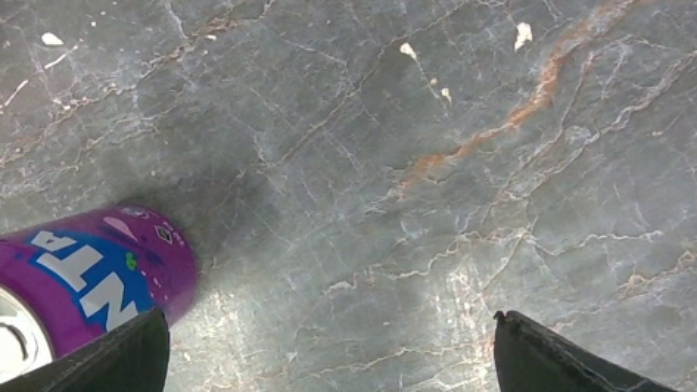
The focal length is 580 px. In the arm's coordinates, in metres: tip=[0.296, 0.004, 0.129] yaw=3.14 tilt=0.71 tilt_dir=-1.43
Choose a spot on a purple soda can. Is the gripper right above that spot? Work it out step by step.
Purple soda can: at (6, 304)
Where the gripper would land: (361, 253)
Error right in the picture ≈ -0.094 m
Error up in the picture ≈ 0.003 m
Picture right, in the arm's axes = (cos(yaw), sin(yaw)) = (cos(3.14), sin(3.14)) = (-1.000, 0.002)
Picture up, in the arm's axes = (-sin(yaw), cos(yaw)) = (-0.002, -1.000)
Move = error right * picture right + error up * picture up = -0.094 * (-1.000, 0.002) + 0.003 * (-0.002, -1.000) = (0.094, -0.003) m
New position = tip + move = (0.296, 0.004) + (0.094, -0.003) = (0.390, 0.001) m
Distance to move = sqrt(0.094^2 + (-0.003)^2) = 0.094 m
Lined up (within 0.02 m)? 0.094 >= 0.02, so no
